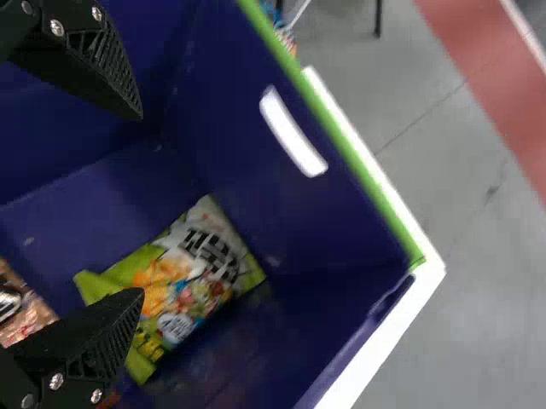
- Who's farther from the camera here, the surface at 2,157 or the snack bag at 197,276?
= snack bag at 197,276
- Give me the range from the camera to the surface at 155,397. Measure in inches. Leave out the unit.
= 14.2
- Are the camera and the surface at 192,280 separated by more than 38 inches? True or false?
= false
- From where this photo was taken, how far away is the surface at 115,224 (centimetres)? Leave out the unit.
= 50.1
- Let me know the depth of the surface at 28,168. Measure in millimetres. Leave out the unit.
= 410
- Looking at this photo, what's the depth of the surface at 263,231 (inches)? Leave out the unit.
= 18.9
